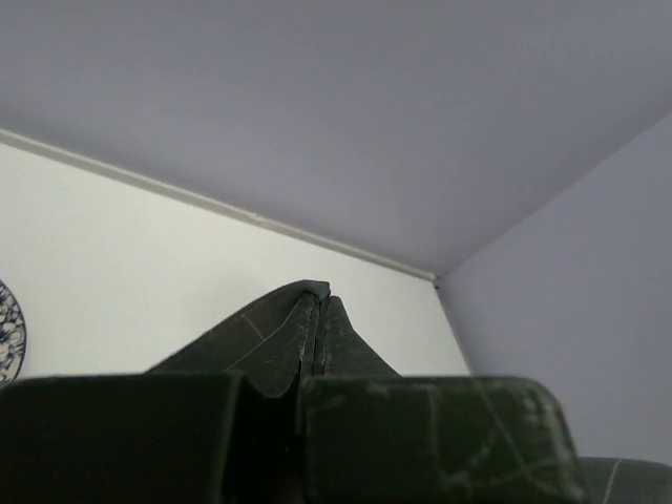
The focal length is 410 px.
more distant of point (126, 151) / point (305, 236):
Point (305, 236).
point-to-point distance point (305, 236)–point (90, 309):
0.425 m.
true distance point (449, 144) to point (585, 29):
0.247 m.
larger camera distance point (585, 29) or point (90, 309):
Point (585, 29).
